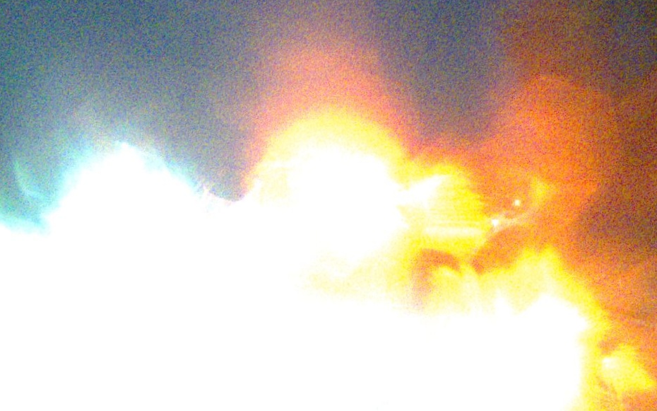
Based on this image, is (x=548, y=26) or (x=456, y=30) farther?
(x=548, y=26)

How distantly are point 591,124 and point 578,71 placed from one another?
2493mm

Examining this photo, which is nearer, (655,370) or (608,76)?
(655,370)

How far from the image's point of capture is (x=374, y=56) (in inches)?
204

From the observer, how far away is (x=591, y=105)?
119ft

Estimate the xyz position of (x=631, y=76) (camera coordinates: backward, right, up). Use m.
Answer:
(-34.83, 9.27, 3.77)

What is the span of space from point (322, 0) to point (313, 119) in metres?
0.54

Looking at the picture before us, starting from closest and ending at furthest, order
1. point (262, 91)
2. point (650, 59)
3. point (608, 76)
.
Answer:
point (262, 91)
point (650, 59)
point (608, 76)

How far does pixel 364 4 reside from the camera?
17.3ft

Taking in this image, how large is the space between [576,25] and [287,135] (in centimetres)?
3338

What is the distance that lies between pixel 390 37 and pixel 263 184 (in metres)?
0.89

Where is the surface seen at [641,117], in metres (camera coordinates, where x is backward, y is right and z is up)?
(-31.71, 8.73, 2.33)

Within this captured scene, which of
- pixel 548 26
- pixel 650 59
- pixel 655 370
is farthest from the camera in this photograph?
pixel 548 26

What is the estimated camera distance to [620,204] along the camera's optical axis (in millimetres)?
32165

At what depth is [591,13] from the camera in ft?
119

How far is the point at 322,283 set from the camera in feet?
17.2

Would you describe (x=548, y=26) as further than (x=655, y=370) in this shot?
Yes

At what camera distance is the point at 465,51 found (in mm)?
5216

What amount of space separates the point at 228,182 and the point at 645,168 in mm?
27686

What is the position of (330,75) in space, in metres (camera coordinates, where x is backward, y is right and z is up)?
(-5.25, 0.01, 0.57)

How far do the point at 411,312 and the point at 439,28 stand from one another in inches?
49.8

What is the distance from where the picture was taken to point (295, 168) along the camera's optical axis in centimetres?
534

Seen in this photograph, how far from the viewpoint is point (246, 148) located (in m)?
5.35
